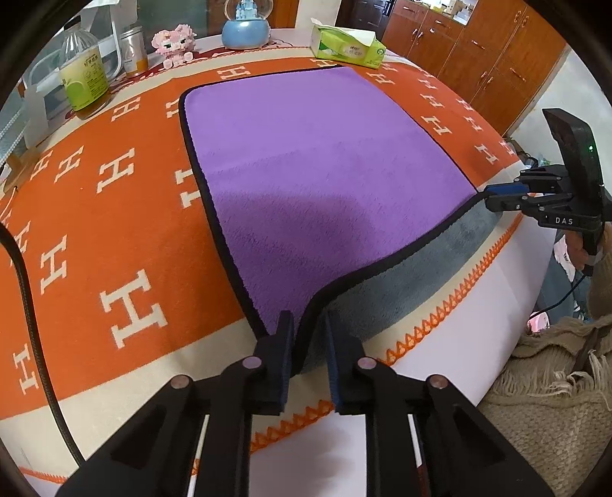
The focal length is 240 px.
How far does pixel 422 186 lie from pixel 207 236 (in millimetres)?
207

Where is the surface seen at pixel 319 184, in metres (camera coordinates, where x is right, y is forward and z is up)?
(0.013, 0.188, 0.061)

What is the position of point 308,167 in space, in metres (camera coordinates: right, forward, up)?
(0.004, 0.194, 0.080)

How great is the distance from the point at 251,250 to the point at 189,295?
0.172 feet

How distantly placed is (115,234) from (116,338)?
0.277ft

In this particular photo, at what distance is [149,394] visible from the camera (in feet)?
0.36

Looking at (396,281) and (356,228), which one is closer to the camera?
(396,281)

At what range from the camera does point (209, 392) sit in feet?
0.22

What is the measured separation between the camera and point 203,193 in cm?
16.9

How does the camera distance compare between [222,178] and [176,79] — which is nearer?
[222,178]

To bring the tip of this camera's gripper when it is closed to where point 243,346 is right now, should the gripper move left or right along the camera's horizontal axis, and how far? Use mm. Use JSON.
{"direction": "left", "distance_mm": 38}

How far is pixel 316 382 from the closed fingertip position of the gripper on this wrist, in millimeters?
42

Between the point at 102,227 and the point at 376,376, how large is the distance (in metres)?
0.22

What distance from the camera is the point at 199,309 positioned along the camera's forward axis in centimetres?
13.9

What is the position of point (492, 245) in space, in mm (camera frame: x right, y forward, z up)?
(217, 207, 16)

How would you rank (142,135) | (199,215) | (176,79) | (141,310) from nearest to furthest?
(141,310) < (199,215) < (142,135) < (176,79)

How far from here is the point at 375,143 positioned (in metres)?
0.23

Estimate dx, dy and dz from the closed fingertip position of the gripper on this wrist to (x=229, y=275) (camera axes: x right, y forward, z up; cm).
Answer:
(-4.8, 1.7, 2.5)

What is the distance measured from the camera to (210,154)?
0.18m

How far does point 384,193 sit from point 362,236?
0.06 m

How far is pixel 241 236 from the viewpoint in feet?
0.52

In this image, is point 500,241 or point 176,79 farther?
point 176,79

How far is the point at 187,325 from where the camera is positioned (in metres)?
0.13

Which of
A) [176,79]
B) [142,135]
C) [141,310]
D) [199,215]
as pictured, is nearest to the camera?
[141,310]

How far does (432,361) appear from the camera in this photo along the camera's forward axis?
0.485 ft

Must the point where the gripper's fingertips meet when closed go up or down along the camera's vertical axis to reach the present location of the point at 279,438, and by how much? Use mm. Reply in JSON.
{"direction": "down", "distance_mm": 76}
